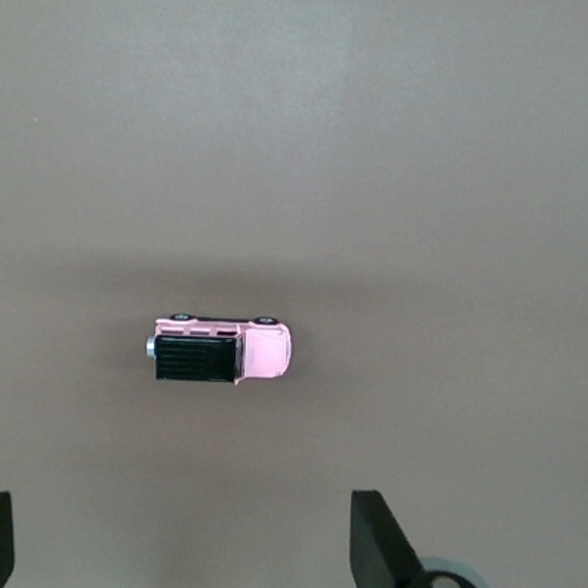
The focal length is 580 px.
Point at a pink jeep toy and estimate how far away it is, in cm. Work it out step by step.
Location: (190, 347)
Opposite edges: (147, 346), (289, 351)
Apparent size = sqrt((289 - 147)^2 + (351 - 346)^2) = 142 px
Actual size: about 12.9 cm
Distance = focal length * actual size / apparent size = 580 * 12.9 / 142 = 52.7 cm
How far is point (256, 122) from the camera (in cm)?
50.5
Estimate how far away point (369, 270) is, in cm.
53.3
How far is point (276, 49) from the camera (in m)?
0.488
